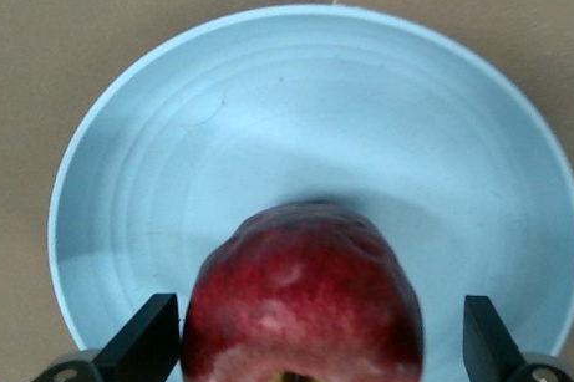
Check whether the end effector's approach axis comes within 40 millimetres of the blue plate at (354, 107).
Nope

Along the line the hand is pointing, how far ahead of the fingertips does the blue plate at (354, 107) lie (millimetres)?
26 millimetres

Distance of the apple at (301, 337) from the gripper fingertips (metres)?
0.050 metres

